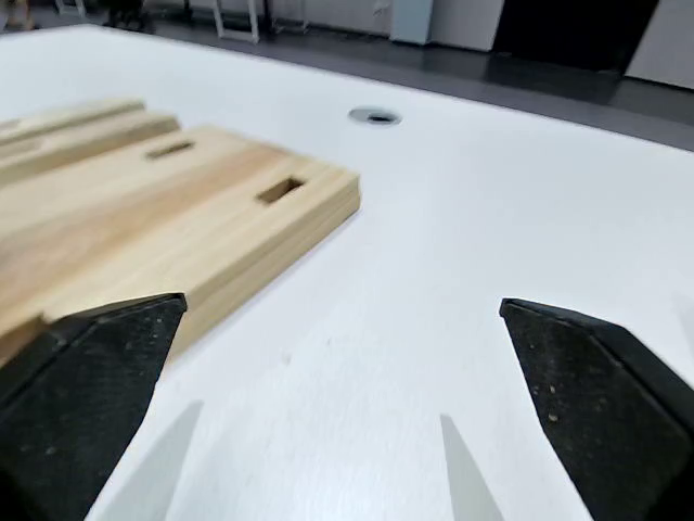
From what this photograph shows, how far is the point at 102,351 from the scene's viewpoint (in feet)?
0.219

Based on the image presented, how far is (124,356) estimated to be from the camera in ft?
0.239

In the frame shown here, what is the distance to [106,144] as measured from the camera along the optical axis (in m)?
0.232

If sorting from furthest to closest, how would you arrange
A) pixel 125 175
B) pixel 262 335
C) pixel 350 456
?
pixel 125 175 > pixel 262 335 > pixel 350 456

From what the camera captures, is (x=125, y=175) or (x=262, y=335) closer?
(x=262, y=335)

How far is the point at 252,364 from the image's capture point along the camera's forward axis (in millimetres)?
136

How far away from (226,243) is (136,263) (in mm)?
37

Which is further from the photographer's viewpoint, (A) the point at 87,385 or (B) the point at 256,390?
(B) the point at 256,390

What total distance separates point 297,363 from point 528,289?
0.429ft

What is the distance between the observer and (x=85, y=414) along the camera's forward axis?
2.44 inches

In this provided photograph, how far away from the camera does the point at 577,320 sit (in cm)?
7.0

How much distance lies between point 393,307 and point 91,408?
0.124 metres

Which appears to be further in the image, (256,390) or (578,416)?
(256,390)

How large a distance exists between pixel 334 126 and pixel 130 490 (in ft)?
1.095

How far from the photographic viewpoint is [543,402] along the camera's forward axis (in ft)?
0.258

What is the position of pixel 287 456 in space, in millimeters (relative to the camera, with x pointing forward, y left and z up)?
(112, 20, -60)

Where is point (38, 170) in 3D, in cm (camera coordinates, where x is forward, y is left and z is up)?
(20.4, 19.2, 6.9)

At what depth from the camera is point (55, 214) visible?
15.7 centimetres

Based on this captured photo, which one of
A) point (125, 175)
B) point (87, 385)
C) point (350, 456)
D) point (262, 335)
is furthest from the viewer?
point (125, 175)

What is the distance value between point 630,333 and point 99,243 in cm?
18.4

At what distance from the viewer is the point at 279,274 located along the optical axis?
0.174 metres

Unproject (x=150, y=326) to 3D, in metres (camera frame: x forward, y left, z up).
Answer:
(0.082, 0.049, -0.011)
